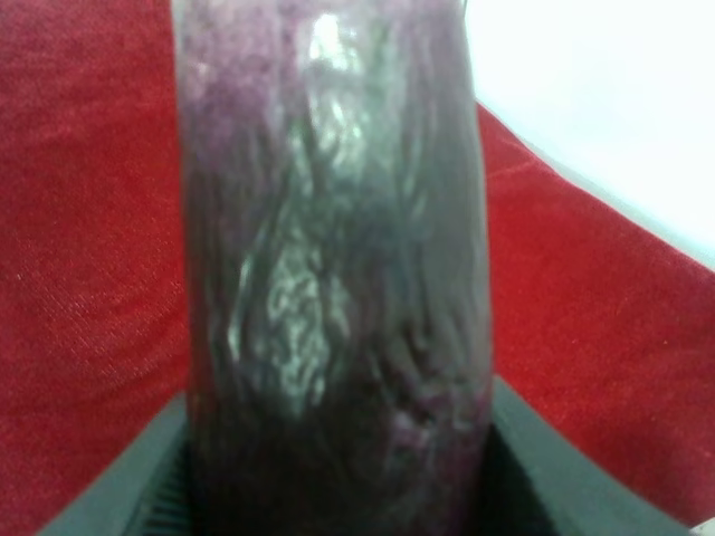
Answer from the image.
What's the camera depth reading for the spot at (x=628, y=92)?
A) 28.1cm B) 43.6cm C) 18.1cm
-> B) 43.6cm
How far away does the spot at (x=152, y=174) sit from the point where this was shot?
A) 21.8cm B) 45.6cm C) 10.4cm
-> B) 45.6cm
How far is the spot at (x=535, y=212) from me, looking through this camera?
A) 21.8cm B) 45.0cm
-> B) 45.0cm
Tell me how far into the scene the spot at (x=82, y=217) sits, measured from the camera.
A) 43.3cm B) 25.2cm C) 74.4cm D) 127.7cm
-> A) 43.3cm
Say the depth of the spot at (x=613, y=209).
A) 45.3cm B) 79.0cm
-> A) 45.3cm
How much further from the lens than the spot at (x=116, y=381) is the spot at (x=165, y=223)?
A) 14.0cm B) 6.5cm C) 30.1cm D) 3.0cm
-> B) 6.5cm
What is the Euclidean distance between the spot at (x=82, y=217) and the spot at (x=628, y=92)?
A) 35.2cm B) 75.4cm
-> A) 35.2cm
